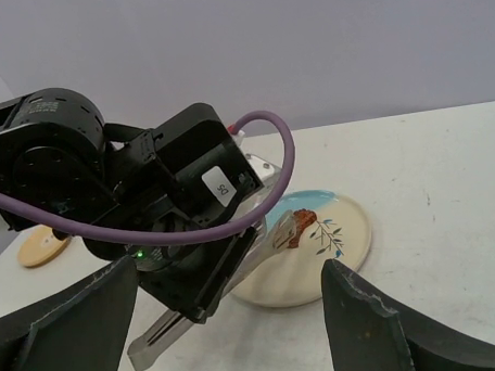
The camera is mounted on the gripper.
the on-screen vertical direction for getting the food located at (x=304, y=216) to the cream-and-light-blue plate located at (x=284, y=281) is down
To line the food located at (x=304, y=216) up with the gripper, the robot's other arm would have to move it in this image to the left.
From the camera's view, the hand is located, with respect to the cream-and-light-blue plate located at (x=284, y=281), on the left.
